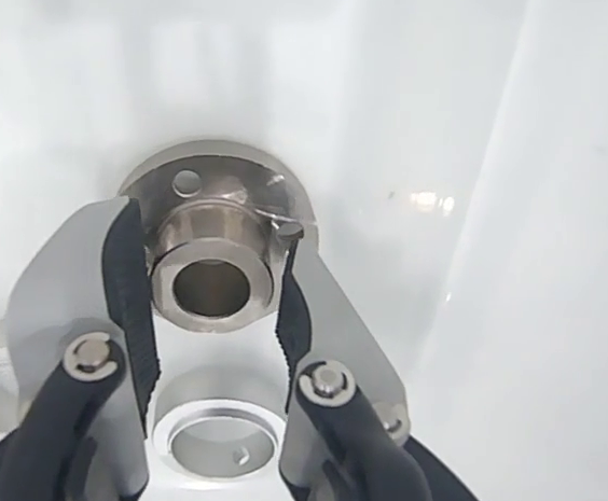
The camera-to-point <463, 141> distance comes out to 5.4 in.
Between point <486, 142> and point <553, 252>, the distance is 1.7 in.
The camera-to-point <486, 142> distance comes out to 5.4 in.
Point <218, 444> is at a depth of 7.3 in.
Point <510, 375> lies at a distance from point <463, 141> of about 3.7 in.
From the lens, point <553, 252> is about 6.3 in away.
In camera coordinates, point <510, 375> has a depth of 7.5 in.
